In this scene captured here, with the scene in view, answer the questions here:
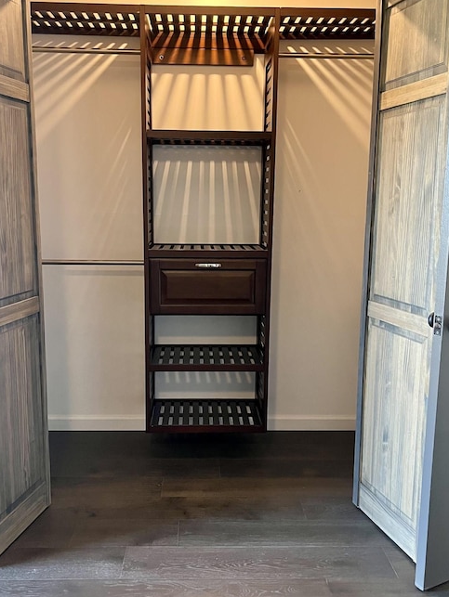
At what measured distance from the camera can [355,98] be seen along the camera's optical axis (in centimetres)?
309

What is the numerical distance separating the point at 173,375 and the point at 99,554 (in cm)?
131

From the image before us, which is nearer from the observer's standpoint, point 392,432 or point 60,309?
point 392,432

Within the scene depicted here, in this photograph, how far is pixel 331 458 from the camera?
298cm

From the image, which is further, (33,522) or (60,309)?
(60,309)

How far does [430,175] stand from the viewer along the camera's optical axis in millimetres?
1927

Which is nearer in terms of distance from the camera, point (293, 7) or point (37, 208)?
point (37, 208)

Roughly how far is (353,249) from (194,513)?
1789mm

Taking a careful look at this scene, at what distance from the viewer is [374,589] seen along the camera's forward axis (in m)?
1.92

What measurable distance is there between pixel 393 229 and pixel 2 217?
1534mm

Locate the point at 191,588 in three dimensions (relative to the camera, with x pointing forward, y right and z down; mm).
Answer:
(1909, -122, 1058)

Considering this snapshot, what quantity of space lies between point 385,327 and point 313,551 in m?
0.96

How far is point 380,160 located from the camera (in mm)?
2253

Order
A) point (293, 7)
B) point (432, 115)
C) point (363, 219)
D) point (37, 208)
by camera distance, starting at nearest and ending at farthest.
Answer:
point (432, 115) → point (37, 208) → point (293, 7) → point (363, 219)

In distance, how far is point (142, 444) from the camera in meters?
3.10

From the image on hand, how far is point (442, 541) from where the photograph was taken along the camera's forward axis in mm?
1923

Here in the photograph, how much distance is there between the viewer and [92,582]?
1.92 m

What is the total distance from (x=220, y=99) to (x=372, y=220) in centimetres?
125

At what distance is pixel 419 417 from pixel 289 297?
4.48 ft

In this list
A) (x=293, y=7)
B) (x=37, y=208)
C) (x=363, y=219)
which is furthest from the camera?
(x=363, y=219)

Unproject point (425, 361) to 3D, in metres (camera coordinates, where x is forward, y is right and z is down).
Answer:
(1.97, 0.74, 0.23)

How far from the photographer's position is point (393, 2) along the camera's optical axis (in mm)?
2130

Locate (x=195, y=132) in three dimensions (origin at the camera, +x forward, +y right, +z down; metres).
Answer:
(2.66, -0.14, -0.83)
